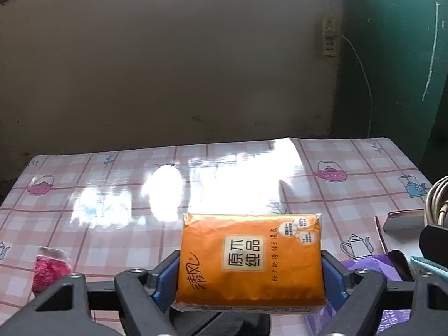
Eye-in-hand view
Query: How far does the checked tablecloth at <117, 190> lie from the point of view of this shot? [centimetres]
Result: 47.3 cm.
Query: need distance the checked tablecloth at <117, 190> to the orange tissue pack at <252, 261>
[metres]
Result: 0.422 m.
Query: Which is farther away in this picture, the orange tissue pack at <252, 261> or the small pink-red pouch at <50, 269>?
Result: The small pink-red pouch.
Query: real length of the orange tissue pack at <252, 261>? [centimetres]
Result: 6.5 cm.
